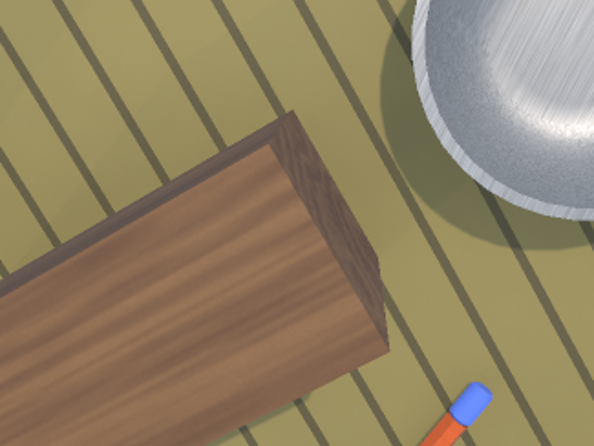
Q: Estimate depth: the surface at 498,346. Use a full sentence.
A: From where the picture was taken, the surface at 498,346 is about 243 millimeters away.
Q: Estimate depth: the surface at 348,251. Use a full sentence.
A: From where the picture was taken, the surface at 348,251 is about 188 millimeters away.
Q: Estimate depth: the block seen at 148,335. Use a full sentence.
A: From where the picture was taken, the block seen at 148,335 is about 172 millimeters away.
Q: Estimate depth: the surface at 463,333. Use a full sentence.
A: From where the picture was taken, the surface at 463,333 is about 243 millimeters away.
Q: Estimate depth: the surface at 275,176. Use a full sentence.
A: From where the picture was taken, the surface at 275,176 is about 163 millimeters away.
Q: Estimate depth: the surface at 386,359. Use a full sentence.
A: From where the picture was taken, the surface at 386,359 is about 246 millimeters away.
